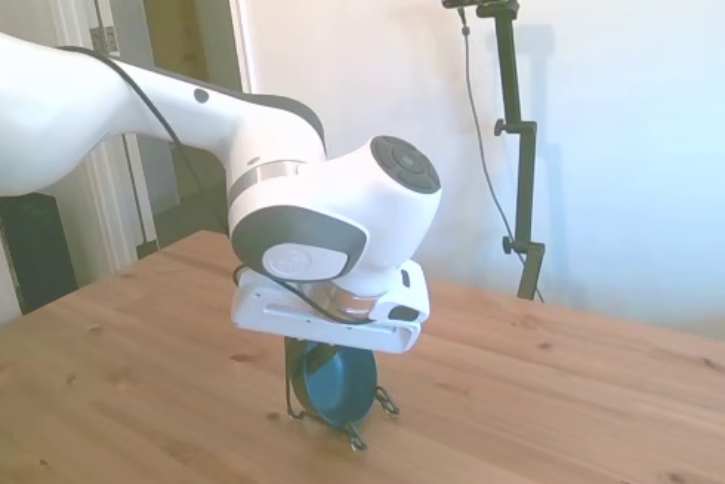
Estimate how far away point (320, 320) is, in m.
0.60
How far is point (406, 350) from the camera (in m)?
0.63
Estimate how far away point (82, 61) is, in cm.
43.1
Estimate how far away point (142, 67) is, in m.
0.49
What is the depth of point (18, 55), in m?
0.38
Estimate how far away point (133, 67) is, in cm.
48.4
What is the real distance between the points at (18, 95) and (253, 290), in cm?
29.8
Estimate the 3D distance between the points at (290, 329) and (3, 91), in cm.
37.6
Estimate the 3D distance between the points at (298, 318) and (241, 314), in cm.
5.8
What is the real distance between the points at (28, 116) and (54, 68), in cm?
4.3
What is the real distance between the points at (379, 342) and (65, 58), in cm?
42.2
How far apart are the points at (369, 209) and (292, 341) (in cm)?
23.9
